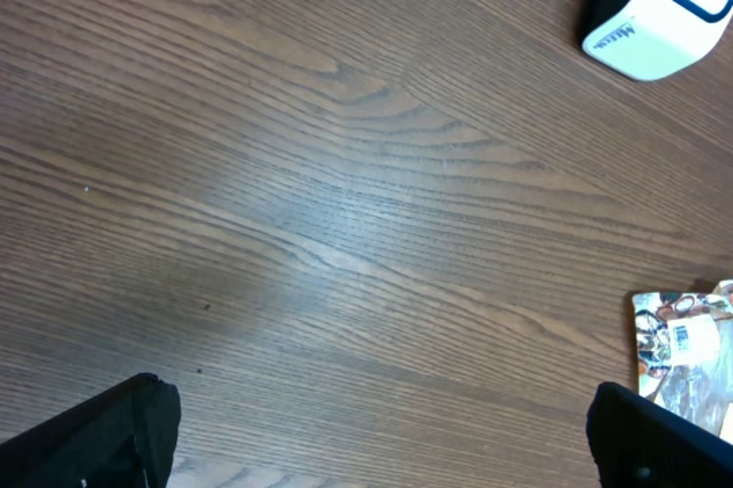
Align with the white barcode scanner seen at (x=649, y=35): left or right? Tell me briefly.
Right, no doubt.
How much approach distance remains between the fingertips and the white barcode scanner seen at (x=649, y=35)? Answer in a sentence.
It's 29.7 centimeters.
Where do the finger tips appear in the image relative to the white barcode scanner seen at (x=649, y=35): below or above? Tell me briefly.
In the image, the finger tips are below the white barcode scanner seen at (x=649, y=35).
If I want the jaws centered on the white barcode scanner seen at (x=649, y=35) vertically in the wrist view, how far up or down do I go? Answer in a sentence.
Moving 6.9 centimeters up aligns it.
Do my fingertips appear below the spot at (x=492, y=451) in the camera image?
No.
